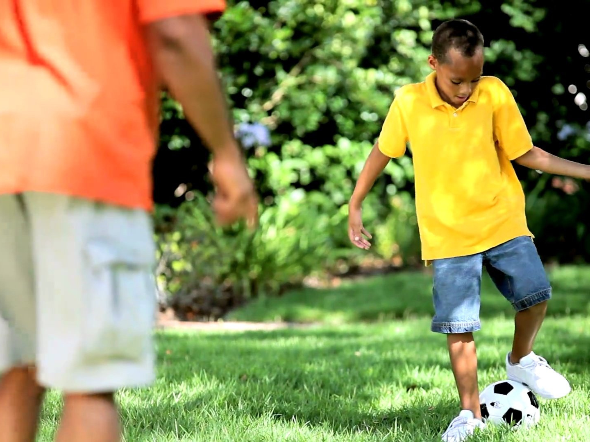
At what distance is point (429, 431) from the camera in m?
6.40

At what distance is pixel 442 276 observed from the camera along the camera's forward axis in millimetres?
6557

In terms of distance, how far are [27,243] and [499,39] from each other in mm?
14557

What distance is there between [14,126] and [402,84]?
44.7 feet

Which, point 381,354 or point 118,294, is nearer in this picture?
point 118,294

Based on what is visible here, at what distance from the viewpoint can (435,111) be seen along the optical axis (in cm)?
660

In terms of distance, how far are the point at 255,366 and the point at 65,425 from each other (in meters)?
5.32

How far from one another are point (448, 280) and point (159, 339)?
468 cm

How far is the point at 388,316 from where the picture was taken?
1454cm

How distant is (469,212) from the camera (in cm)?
650

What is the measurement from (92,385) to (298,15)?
518 inches

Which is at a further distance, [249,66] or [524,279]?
[249,66]

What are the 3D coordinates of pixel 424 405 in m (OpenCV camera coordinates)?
(0.51, 0.73, 7.23)

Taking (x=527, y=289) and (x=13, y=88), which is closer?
(x=13, y=88)

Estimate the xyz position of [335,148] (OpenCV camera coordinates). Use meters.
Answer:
(0.40, -0.70, 17.84)

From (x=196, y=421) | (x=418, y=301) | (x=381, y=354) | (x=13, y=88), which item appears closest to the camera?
(x=13, y=88)

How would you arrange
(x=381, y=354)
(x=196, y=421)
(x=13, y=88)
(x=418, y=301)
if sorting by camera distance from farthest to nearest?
(x=418, y=301)
(x=381, y=354)
(x=196, y=421)
(x=13, y=88)

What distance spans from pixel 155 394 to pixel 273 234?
10003mm

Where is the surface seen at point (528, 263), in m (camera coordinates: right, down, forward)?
(0.83, 0.15, 6.51)

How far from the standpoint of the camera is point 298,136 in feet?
58.8

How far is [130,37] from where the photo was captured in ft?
11.2

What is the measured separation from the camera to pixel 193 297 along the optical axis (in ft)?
53.3

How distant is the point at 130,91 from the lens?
3383 millimetres
